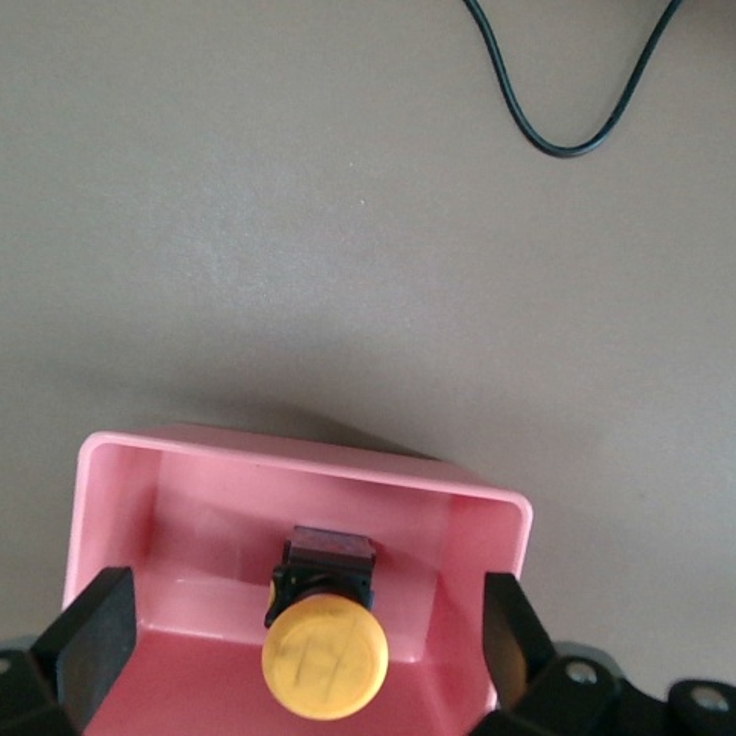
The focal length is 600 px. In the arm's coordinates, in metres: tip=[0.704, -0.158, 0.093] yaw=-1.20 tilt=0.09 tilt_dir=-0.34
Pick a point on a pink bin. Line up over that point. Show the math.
Pink bin: at (187, 505)
Spot straight below the gripper: (314, 495)
Gap right in the picture ≈ -0.055 m
Gap up in the picture ≈ -0.002 m
Picture right, in the arm's axes = (cos(yaw), sin(yaw)) = (cos(-1.20), sin(-1.20)) = (0.362, -0.932)
Picture up, in the arm's axes = (-sin(yaw), cos(yaw)) = (0.932, 0.362)
Move = gap right * picture right + gap up * picture up = -0.055 * (0.362, -0.932) + (-0.002) * (0.932, 0.362) = (-0.022, 0.051) m
Goal = tip + move = (0.704, -0.158) + (-0.022, 0.051) = (0.682, -0.107) m
Distance to move = sqrt((-0.022)^2 + 0.051^2) = 0.056 m
Lined up before moving (within 0.02 m)? 0.056 >= 0.02, so no
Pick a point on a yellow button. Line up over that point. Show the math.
Yellow button: at (324, 655)
Spot straight below the gripper: (314, 495)
Gap right in the picture ≈ 0.002 m
Gap up in the picture ≈ -0.028 m
Picture right, in the arm's axes = (cos(yaw), sin(yaw)) = (cos(-1.20), sin(-1.20)) = (0.362, -0.932)
Picture up, in the arm's axes = (-sin(yaw), cos(yaw)) = (0.932, 0.362)
Move = gap right * picture right + gap up * picture up = 0.002 * (0.362, -0.932) + (-0.028) * (0.932, 0.362) = (-0.025, -0.012) m
Goal = tip + move = (0.704, -0.158) + (-0.025, -0.012) = (0.679, -0.170) m
Distance to move = sqrt((-0.025)^2 + (-0.012)^2) = 0.028 m
Lined up before moving (within 0.02 m)? 0.028 >= 0.02, so no
